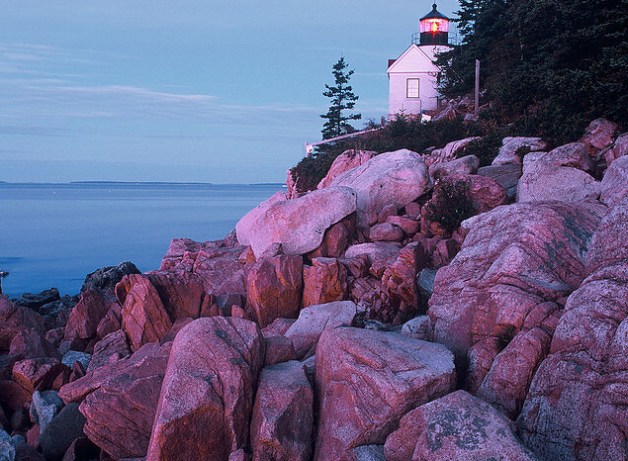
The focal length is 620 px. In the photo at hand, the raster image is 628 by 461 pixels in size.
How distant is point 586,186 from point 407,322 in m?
7.64

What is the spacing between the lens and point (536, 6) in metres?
28.1

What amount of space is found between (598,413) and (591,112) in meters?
16.4

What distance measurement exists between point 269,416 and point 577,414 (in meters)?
4.63

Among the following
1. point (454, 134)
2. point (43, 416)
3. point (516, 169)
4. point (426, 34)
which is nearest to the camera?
point (43, 416)

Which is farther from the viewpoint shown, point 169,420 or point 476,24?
point 476,24

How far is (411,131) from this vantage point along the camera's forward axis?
3323 centimetres

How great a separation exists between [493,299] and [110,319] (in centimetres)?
1221

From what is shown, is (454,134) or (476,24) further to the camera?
(476,24)

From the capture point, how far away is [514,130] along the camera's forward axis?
26.5 m

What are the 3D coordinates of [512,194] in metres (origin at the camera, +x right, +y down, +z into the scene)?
(6.42, -1.17, 20.89)

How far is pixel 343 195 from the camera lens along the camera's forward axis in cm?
1986

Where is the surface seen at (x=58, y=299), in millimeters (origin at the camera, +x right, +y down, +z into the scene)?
(-12671, 3415, 30027)

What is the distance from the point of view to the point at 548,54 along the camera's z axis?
27.5 meters

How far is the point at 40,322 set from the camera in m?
19.2

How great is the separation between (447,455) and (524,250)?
5.06m

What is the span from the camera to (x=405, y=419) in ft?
31.4

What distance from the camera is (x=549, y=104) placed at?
2434 centimetres

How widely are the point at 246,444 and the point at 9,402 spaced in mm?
8114

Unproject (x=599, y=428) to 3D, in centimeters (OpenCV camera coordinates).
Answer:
(387, 270, 880)

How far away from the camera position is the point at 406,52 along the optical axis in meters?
61.6

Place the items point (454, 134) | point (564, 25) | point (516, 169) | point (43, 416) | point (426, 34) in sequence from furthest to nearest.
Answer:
point (426, 34), point (454, 134), point (564, 25), point (516, 169), point (43, 416)

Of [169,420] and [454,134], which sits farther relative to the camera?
[454,134]
